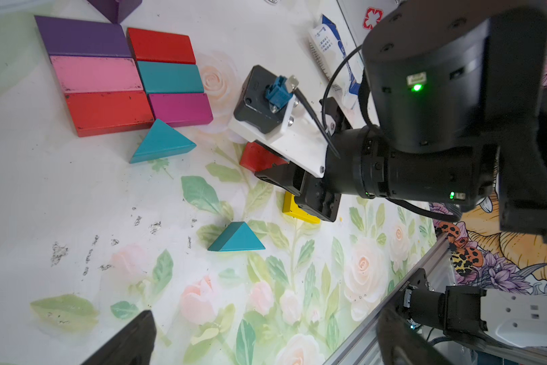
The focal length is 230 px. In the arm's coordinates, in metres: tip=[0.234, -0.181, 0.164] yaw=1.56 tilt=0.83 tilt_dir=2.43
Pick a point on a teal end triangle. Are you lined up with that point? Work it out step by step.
Teal end triangle: at (165, 142)
Spot straight below the gripper: (176, 269)
Gap right in the image ≈ -0.021 m
Gap up in the image ≈ 0.111 m
Image right, in the arm's axes = (cos(yaw), sin(yaw)) = (cos(1.56), sin(1.56)) = (0.011, 1.000)
Image up, in the arm's axes = (-sin(yaw), cos(yaw)) = (-1.000, 0.011)
Move = gap right * image right + gap up * image up = -0.021 * (0.011, 1.000) + 0.111 * (-1.000, 0.011) = (-0.111, -0.020) m
New position = tip + move = (0.234, -0.181) + (-0.111, -0.020) = (0.123, -0.201) m
Distance to move = sqrt((-0.111)^2 + (-0.020)^2) = 0.113 m
Lined up (within 0.02 m)? 0.113 >= 0.02, so no
